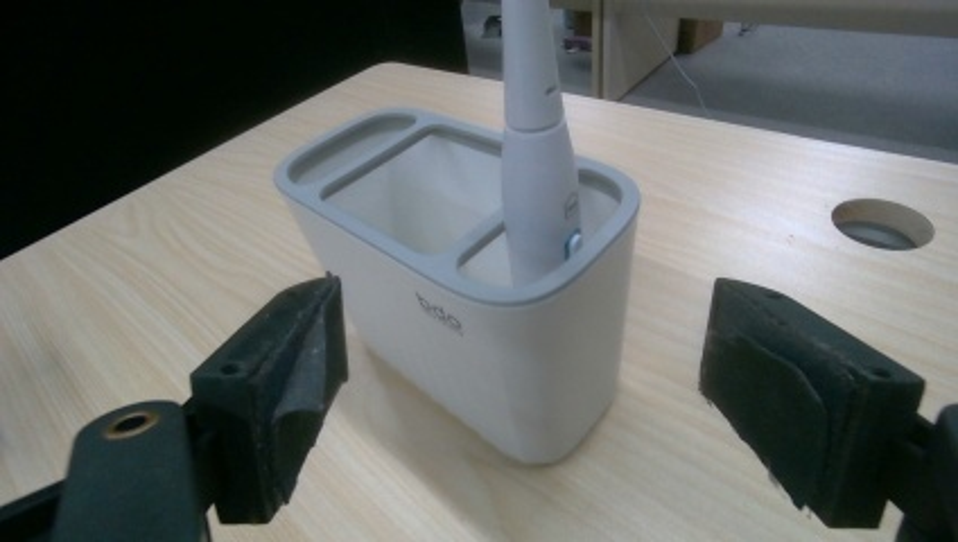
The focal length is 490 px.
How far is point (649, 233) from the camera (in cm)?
31.8
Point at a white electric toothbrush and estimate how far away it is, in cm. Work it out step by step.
Pixel: (541, 177)
Opposite edges: (501, 142), (567, 139)
Size in the image = √((567 − 501)² + (142 − 139)²) = 66 px
Actual size ≈ 1.8 cm
Distance = focal length × actual size / size in the image = 490 × 1.8 / 66 = 13.4 cm
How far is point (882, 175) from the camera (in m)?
0.331
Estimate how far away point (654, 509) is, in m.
0.197
